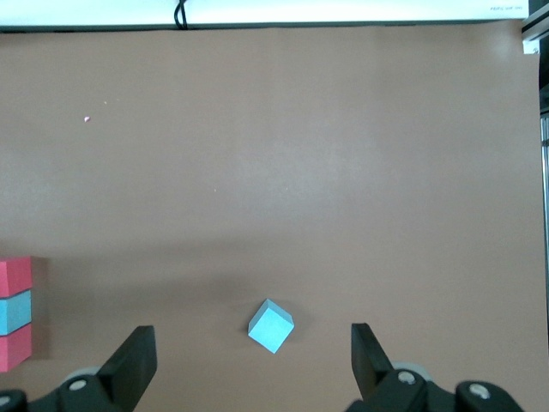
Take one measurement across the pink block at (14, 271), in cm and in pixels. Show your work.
True size ≈ 6.0 cm
Endpoints: (14, 258), (16, 292)
Size in the image = √((16 - 14)² + (292 - 258)²) = 34 px
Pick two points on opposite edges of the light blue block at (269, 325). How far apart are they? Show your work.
True size ≈ 6.7 cm
Endpoints: (255, 315), (286, 337)
Size in the image = √((286 - 255)² + (337 - 315)²) = 38 px
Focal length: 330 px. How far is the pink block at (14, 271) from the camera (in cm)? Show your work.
Distance from the camera = focal length · true size / size in the image = 330 · 6.0 / 34 = 58.2 cm
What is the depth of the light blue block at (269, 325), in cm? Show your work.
Distance from the camera = focal length · true size / size in the image = 330 · 6.7 / 38 = 58.2 cm
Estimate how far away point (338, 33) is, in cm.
64.2
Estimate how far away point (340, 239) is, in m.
0.648
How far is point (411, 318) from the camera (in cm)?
65.7
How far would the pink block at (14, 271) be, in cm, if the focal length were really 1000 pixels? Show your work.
Distance from the camera = focal length · true size / size in the image = 1000 · 6.0 / 34 = 176.5 cm
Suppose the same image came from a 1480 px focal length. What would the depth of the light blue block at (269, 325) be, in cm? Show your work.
Distance from the camera = focal length · true size / size in the image = 1480 · 6.7 / 38 = 260.9 cm
